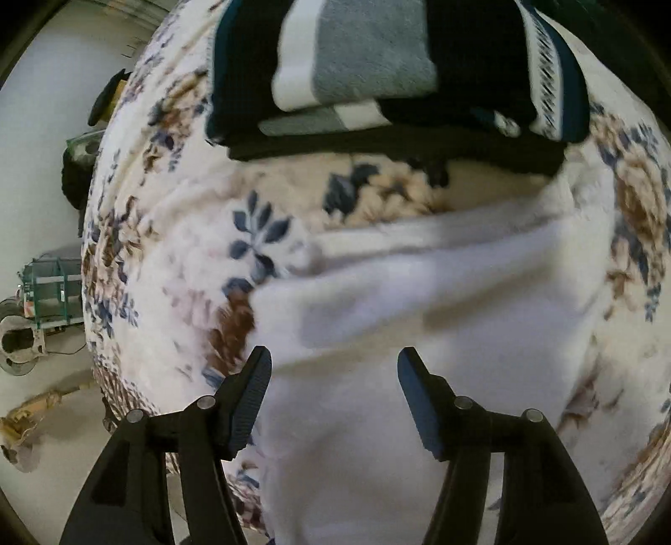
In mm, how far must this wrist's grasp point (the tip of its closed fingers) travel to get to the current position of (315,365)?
96

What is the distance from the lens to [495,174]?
0.159 m

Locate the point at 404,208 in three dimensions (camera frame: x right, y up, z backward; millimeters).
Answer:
(52, 56, -187)

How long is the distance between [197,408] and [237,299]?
0.183 meters

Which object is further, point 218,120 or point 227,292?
point 227,292

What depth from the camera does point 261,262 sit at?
0.761 ft

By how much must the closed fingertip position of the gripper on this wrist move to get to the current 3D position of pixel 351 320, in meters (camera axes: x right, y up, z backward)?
(0.011, 0.007, -0.074)

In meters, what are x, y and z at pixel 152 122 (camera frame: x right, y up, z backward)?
(-0.303, 0.266, -0.285)

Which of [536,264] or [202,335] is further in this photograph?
[202,335]

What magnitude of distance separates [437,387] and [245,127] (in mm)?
223

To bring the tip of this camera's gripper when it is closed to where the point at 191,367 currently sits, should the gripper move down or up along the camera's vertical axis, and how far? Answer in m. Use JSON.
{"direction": "down", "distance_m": 0.069}

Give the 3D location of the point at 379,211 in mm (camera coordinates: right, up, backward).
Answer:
(34, 56, -194)

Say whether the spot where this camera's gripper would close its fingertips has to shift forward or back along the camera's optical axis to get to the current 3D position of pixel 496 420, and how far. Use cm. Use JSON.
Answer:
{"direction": "back", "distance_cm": 6.4}

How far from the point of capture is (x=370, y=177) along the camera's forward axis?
194 millimetres

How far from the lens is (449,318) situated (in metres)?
0.180

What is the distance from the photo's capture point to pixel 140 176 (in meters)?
0.298

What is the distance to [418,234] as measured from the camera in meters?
0.183

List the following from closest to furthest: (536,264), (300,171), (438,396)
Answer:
(438,396), (536,264), (300,171)

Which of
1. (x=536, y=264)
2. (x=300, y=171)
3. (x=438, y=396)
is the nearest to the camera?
(x=438, y=396)

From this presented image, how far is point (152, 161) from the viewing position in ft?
0.939

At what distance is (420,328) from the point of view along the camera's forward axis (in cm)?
18.7

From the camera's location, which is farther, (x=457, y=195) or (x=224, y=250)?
(x=224, y=250)

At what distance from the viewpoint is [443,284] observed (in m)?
0.177

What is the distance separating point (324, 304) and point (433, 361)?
9.7 cm

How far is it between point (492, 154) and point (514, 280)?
0.093m

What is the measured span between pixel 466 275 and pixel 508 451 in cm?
13.4

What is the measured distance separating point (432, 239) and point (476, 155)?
2.90 inches
